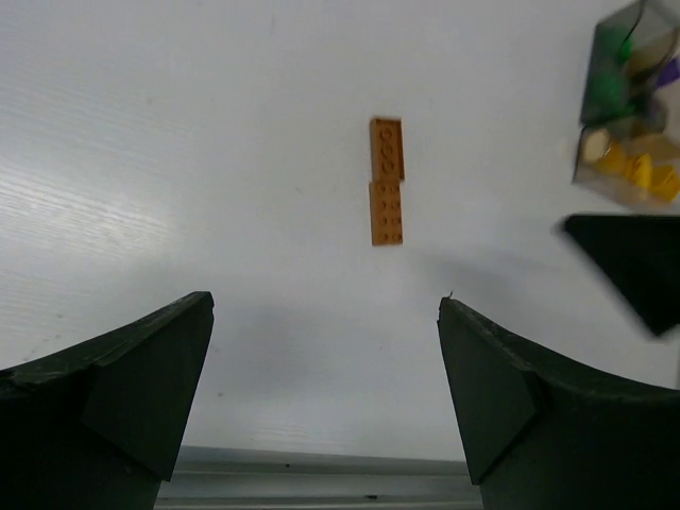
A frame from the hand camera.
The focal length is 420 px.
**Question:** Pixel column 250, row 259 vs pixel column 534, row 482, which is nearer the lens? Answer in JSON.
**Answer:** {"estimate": "pixel column 534, row 482"}

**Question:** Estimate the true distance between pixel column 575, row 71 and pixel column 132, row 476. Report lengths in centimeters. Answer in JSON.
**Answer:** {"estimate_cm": 65.6}

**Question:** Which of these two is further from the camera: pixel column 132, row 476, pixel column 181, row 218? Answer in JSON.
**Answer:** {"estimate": "pixel column 181, row 218"}

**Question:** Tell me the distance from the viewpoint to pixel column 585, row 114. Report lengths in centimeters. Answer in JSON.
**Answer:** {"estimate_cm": 55.3}

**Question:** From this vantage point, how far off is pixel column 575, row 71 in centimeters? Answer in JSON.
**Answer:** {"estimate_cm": 55.2}

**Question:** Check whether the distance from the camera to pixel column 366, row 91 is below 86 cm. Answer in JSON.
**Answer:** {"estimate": true}

